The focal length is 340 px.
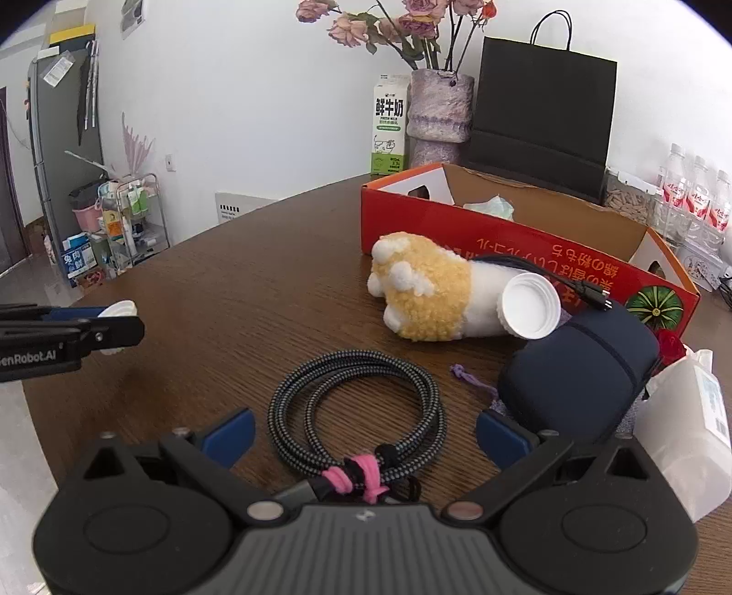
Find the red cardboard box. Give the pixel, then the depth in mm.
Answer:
(458, 238), 282 mm

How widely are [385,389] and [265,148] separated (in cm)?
103.9

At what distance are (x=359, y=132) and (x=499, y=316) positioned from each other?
2.517 ft

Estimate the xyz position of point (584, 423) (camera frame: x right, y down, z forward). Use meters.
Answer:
(0.108, 0.046, 0.140)

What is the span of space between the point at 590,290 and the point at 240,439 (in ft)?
0.75

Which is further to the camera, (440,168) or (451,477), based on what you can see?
(440,168)

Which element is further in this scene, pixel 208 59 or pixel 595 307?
pixel 208 59

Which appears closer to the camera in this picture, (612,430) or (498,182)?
(612,430)

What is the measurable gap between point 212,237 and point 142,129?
5.329 ft

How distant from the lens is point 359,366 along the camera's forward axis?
20.6 cm

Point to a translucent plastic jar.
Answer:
[686, 435]

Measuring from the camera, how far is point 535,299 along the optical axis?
193mm

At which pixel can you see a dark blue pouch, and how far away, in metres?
[581,371], 0.159 metres

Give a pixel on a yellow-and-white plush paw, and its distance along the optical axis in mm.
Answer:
(426, 293), 202 mm

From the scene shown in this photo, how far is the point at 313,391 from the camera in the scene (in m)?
0.20

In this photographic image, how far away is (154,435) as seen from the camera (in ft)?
0.54

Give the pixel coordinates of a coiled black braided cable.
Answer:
[357, 403]

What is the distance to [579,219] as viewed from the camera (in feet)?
1.29

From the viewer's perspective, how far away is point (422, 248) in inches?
9.10

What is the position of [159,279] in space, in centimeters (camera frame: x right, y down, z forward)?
(-21.9, -5.3, 31.0)

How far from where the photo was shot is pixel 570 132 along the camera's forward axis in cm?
43.3

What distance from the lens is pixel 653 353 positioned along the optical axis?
0.17m
